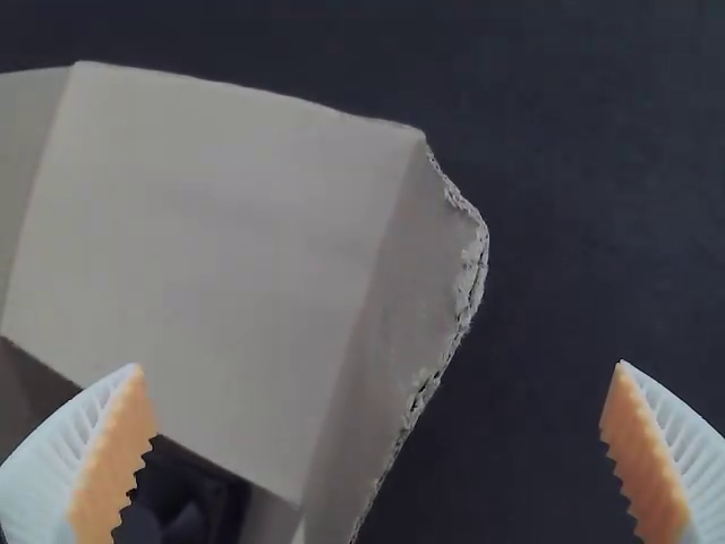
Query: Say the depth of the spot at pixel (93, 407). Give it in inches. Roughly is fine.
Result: 4
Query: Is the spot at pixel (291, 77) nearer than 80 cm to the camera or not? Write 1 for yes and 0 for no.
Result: 1
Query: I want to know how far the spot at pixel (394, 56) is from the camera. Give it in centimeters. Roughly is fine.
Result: 38
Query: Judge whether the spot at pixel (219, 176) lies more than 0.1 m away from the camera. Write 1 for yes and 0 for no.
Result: 1
